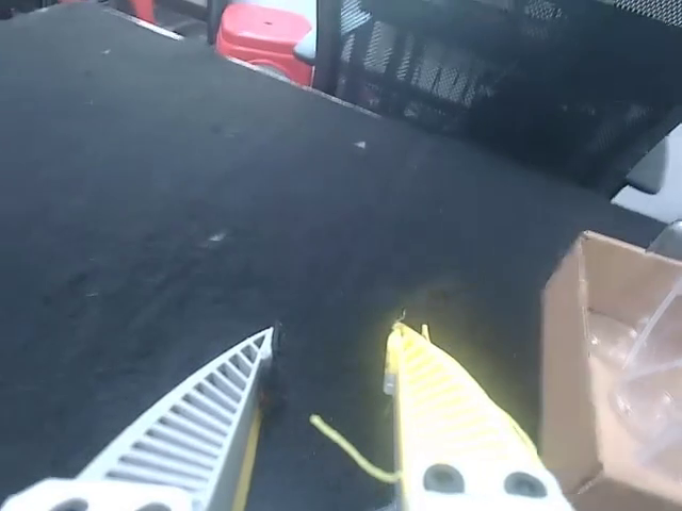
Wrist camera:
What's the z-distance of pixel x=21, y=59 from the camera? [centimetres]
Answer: 41.5 centimetres, roughly.
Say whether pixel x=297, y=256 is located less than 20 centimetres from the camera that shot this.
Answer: Nope
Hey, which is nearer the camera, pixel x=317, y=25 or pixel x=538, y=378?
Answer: Pixel x=538, y=378.
